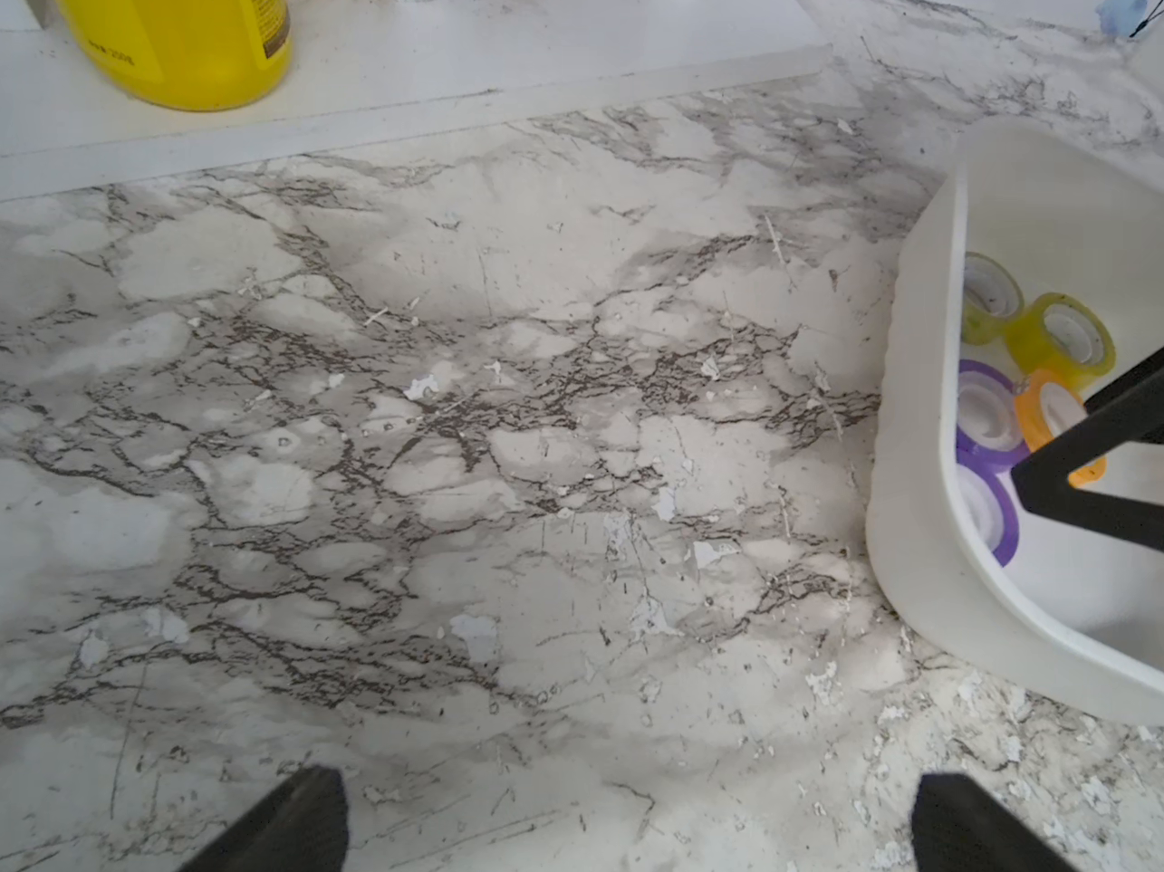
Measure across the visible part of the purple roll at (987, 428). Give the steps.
Real size ~ 5.1 cm
Edges: (970, 361), (998, 469)
Size in the image = sqrt((998 - 970)**2 + (469 - 361)**2) = 112 px
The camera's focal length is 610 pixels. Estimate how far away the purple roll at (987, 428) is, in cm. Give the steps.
Depth = focal length * real size / size in the image = 610 * 5.1 / 112 = 27.8 cm
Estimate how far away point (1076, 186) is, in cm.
29.2
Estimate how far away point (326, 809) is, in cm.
9.0
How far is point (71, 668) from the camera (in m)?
0.17
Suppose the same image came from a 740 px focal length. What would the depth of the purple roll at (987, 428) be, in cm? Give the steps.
Depth = focal length * real size / size in the image = 740 * 5.1 / 112 = 33.7 cm
